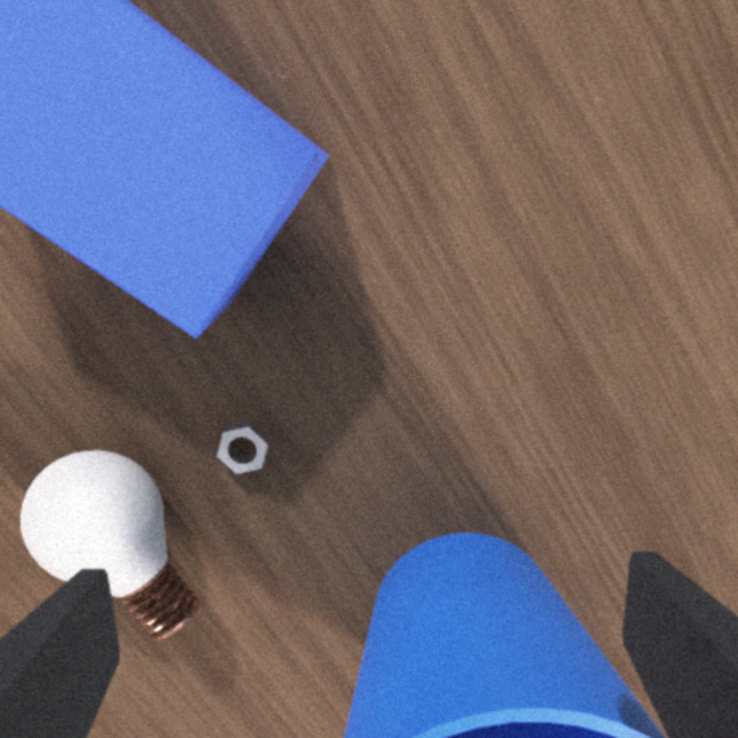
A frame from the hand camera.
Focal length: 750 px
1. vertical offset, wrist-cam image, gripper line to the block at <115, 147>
6.7 cm up.
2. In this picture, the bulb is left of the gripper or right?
Left.
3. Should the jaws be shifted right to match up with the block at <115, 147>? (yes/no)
No.
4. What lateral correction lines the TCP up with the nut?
3.8 cm left.
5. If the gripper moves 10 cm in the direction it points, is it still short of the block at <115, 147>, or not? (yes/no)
No.
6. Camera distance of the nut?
21.4 cm.
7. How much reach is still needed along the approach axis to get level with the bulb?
7.4 cm.
